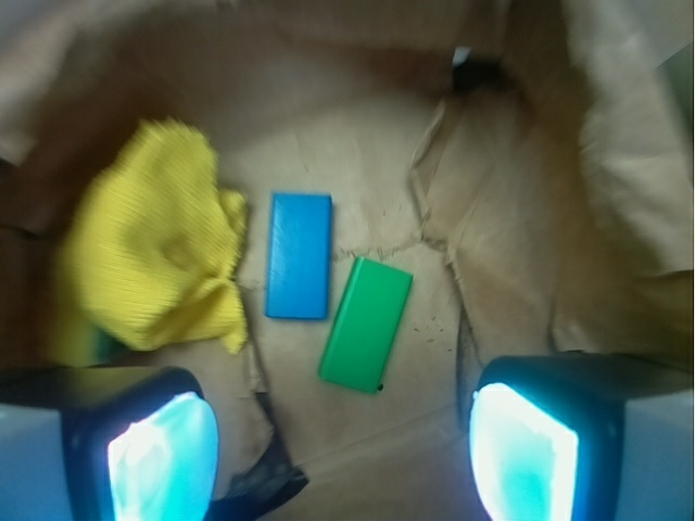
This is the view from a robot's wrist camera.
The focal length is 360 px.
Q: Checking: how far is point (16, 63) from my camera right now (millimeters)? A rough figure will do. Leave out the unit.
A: 88
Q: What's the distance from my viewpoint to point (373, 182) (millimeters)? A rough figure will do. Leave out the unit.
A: 185
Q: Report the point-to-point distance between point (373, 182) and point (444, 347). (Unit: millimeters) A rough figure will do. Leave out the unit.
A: 91
